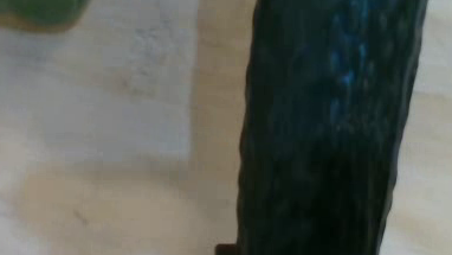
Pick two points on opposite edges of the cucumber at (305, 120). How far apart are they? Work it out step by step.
Actual span ≈ 3.1 cm
Opposite edges: (246, 109), (401, 140)
Span in the image = sqrt((401 - 246)^2 + (140 - 109)^2) = 158 px
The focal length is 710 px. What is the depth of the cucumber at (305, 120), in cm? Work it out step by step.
Depth = focal length * actual span / span in the image = 710 * 3.1 / 158 = 13.9 cm
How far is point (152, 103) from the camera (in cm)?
25.1
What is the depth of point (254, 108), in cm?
14.7
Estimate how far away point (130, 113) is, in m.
0.251
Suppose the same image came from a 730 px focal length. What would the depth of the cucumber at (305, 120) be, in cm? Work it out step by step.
Depth = focal length * actual span / span in the image = 730 * 3.1 / 158 = 14.3 cm
